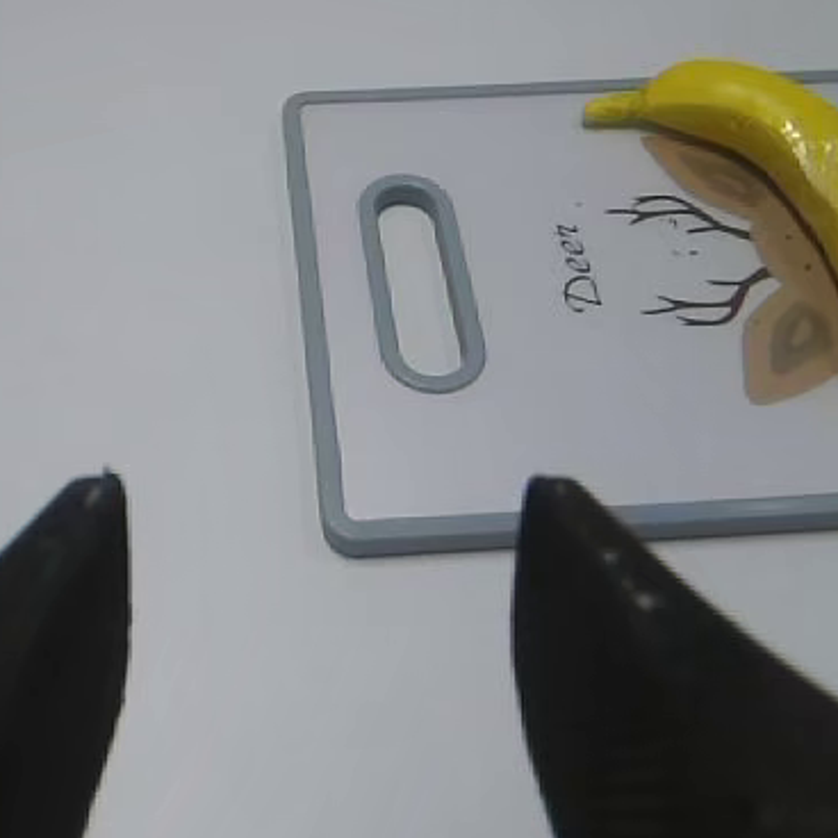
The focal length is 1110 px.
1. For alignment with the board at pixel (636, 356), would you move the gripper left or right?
right
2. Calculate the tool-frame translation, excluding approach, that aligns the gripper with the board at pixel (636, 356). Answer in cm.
12.4 cm right; 10.9 cm down
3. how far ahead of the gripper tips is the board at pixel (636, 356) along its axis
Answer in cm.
28.7 cm
